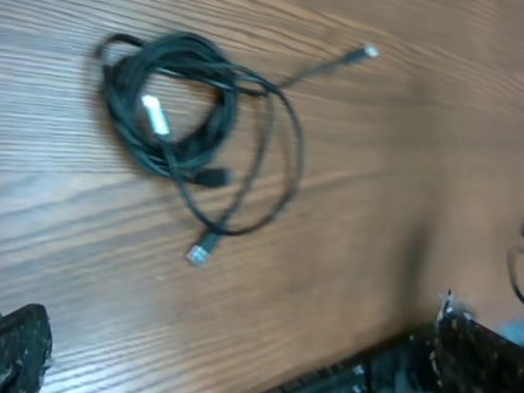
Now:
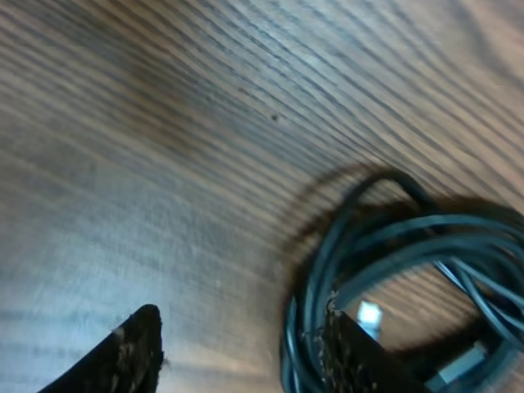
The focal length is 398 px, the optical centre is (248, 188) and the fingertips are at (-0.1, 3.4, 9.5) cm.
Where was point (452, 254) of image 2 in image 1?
[167, 59]
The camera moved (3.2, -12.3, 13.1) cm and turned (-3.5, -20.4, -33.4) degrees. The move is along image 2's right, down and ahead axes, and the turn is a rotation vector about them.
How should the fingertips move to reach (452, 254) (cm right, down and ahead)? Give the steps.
In image 1: (167, 59)
Lens distortion: small
Without the rotation = (167, 59) rotated by (3.5, 20.4, 33.4) degrees = (398, 46)
Parallax in y = 46 - 254 = -208 px
Pixels from centre = 46 - 188 = -142 px
Depth = (focal length * move down - pixels from centre * move ahead) / parallax = (398 * (-12.3) - (-142) * 13.1) / (-208) = (-4895.4 - (-1860.2)) / (-208) = -3035.2 / (-208) = 14.6 cm
Right of the camera = (x - centre x) * depth / focal length = (452 - 248) * 14.6 / 398 = 7.5 cm
Down from the camera = (y - centre y) * depth / focal length = (254 - 188) * 14.6 / 398 = 2.4 cm
From the fingertips = (right, down, depth) - fingertips = (7.5, 2.4, 14.6) - (-0.1, 3.4, 9.5) = (7.6, -1.0, 5.1) cm
Is that point where the fingertips would close? no
